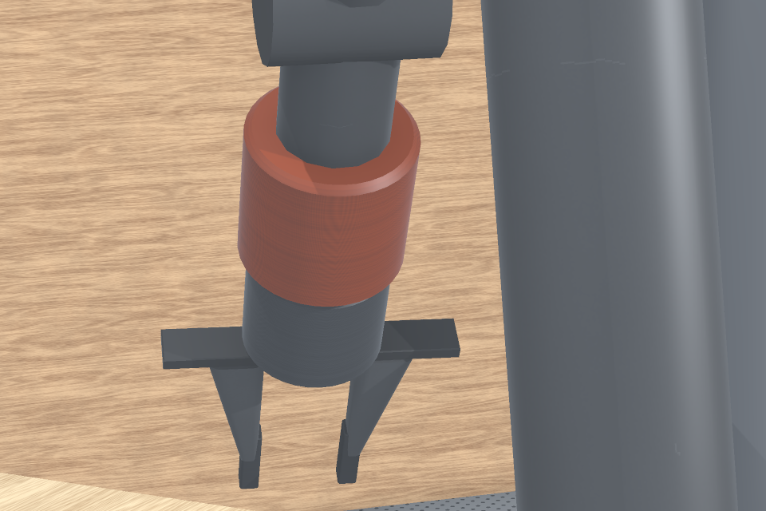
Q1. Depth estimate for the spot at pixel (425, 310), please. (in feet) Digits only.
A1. 12.6

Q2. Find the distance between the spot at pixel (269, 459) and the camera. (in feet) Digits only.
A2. 12.5

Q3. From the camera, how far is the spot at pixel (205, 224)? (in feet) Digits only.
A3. 12.1

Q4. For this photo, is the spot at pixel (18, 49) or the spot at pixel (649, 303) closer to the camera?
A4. spot at pixel (649, 303)

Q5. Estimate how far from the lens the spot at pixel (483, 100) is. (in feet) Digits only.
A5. 12.4

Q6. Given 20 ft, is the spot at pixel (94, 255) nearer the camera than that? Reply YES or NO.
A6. YES

